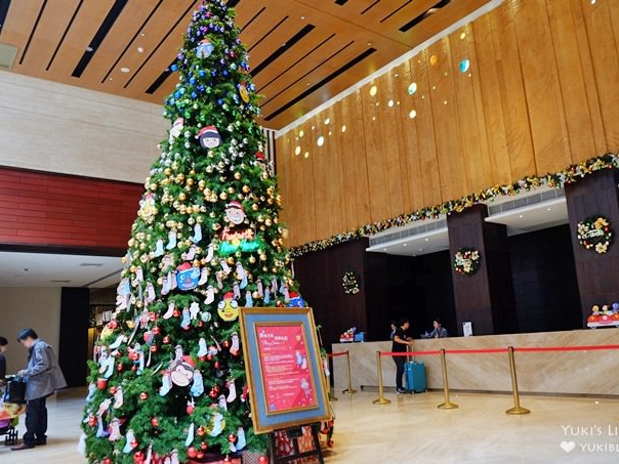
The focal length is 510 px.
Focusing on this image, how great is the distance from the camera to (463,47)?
10.1 m

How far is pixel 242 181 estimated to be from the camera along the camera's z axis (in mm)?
4770

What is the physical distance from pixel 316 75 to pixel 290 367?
9179 mm

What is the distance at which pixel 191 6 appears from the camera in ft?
30.1

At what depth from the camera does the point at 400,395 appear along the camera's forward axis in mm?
9190

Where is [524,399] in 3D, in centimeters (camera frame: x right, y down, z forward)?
(320, 251, 758)

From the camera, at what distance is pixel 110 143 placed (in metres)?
11.4

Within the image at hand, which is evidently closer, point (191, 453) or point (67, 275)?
point (191, 453)

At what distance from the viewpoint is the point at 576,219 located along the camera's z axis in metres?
8.50

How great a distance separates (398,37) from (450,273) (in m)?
6.25

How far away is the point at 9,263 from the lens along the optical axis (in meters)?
11.6

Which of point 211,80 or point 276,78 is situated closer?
point 211,80

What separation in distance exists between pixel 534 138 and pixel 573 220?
1.56m

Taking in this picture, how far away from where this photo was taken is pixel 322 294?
45.4ft

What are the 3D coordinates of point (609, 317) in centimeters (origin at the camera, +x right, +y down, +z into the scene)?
(457, 130, 771)

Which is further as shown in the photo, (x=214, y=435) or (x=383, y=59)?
(x=383, y=59)

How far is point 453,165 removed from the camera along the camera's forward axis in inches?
401

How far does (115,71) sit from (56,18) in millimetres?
1852

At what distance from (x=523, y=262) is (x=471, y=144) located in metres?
3.91

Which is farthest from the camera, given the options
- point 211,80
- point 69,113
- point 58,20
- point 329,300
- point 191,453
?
point 329,300

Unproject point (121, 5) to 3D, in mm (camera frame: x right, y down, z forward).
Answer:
(-3309, -3987, 9114)

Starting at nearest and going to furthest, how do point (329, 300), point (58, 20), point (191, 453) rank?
point (191, 453)
point (58, 20)
point (329, 300)

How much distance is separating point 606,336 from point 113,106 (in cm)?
1072
